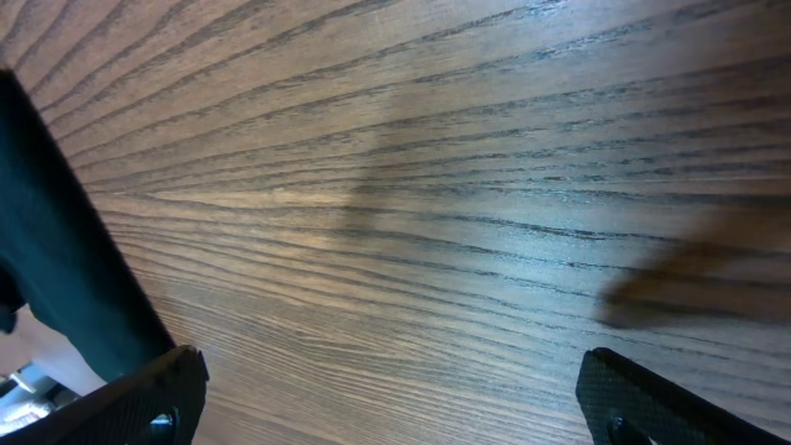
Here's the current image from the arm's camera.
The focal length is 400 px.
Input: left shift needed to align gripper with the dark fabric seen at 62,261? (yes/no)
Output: Yes
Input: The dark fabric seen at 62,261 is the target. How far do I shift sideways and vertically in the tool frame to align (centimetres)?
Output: 19.2 cm to the left and 4.6 cm down
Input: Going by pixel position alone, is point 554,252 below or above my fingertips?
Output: Above
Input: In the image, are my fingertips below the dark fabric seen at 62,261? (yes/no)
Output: Yes
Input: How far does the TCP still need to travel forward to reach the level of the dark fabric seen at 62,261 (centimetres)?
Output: 12.6 cm
